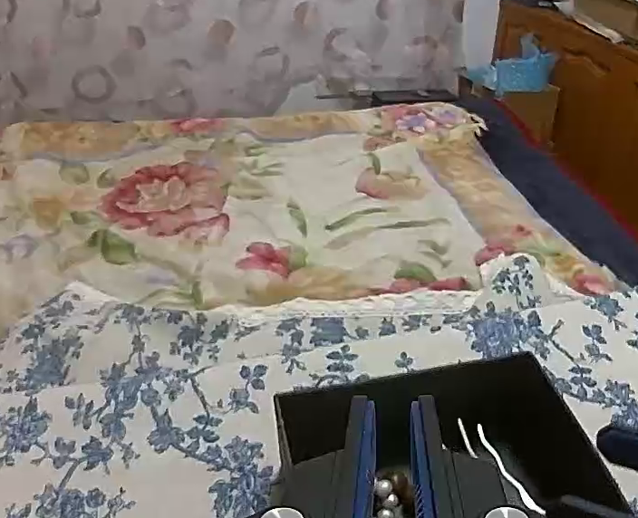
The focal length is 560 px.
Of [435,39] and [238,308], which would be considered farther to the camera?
[435,39]

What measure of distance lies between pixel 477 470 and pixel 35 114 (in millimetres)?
2127

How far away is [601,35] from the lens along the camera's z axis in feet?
5.07

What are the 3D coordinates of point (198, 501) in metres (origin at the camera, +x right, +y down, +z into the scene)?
(-0.062, 0.118, 0.254)

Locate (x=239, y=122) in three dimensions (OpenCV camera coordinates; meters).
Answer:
(-0.199, -0.333, 1.333)

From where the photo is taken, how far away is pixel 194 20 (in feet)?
5.98

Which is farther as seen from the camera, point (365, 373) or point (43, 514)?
point (365, 373)

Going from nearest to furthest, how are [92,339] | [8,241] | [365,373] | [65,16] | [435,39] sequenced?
[365,373] → [92,339] → [8,241] → [65,16] → [435,39]

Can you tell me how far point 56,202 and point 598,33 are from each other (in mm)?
1643

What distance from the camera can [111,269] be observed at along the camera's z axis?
855 mm

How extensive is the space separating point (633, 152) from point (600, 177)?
0.18 metres

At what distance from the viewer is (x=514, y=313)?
368 mm

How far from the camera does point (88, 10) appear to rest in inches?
66.38

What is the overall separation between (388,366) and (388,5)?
75.79 inches

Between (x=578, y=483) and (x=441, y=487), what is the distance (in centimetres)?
17.2

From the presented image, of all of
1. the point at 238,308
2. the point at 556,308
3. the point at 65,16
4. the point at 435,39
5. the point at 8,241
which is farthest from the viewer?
the point at 435,39

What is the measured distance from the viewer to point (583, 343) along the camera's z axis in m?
0.34

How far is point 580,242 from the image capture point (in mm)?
959

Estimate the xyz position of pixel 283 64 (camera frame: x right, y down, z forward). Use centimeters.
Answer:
(-14.7, -72.7, 200.8)

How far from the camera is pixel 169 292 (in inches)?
31.68

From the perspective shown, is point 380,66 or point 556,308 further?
point 380,66

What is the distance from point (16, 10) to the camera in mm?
1599

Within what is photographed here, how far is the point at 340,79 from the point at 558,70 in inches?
32.61
